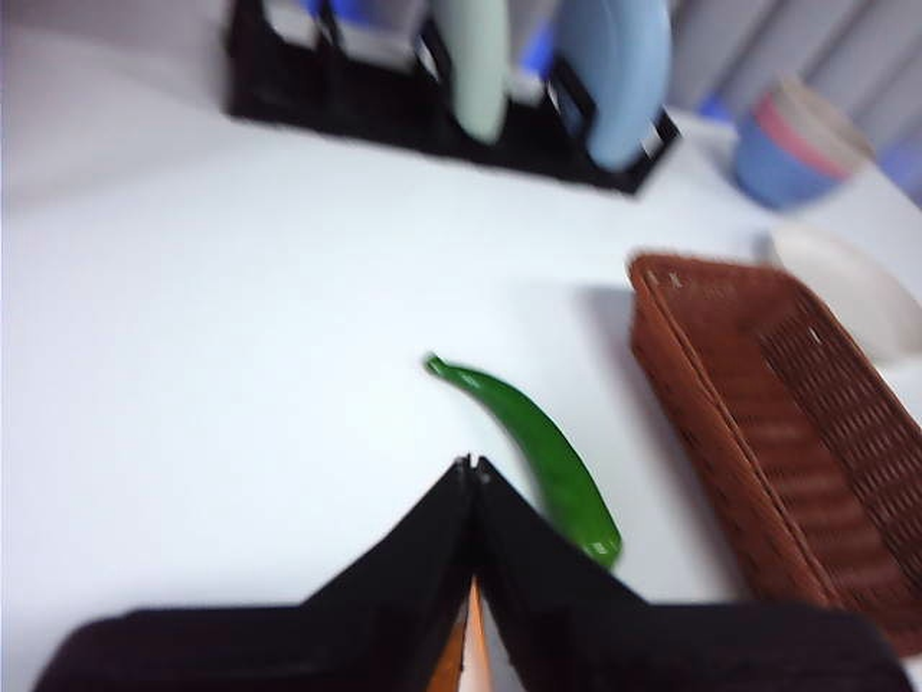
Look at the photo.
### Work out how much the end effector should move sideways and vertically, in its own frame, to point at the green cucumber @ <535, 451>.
36 mm right; 116 mm down.

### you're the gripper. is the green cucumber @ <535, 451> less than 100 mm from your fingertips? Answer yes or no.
No.

